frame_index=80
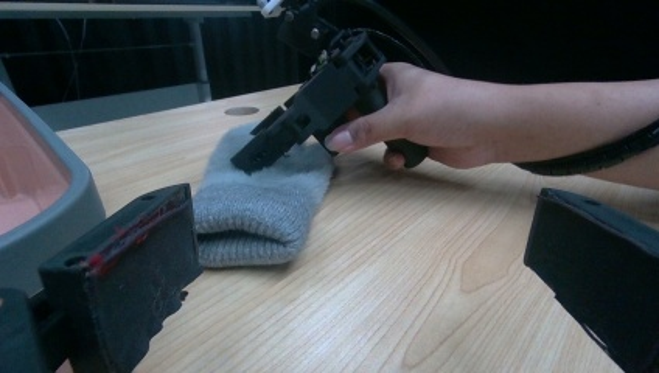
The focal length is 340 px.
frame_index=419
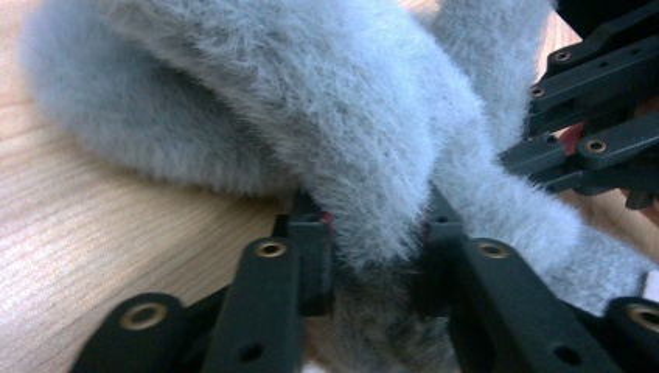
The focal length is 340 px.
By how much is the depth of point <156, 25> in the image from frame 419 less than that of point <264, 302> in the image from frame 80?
0.098 m.
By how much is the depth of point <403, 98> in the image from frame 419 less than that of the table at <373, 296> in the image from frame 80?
0.092 m.
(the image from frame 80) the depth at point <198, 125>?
0.438 m.
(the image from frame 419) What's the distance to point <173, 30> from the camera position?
0.073 m.
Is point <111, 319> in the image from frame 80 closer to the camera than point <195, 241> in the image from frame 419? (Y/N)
Y.
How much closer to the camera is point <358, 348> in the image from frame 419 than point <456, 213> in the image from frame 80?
0.161 m.
